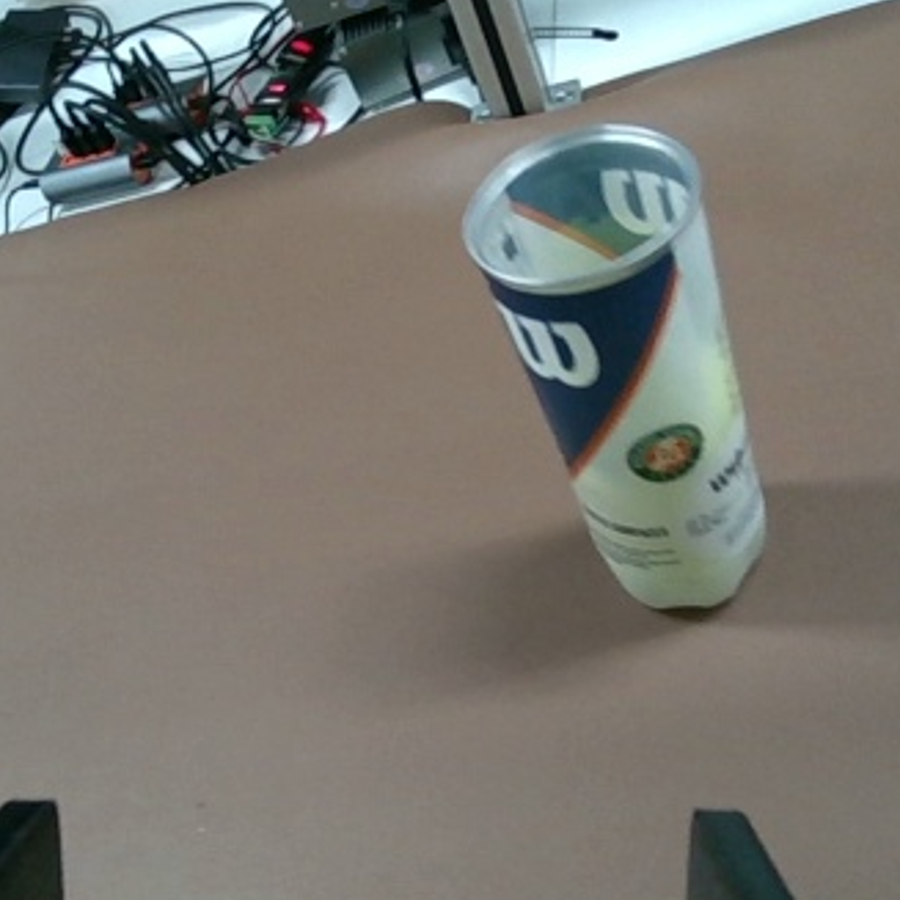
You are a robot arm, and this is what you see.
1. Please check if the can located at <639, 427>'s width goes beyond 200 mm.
No
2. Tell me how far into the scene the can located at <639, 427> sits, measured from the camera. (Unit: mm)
372
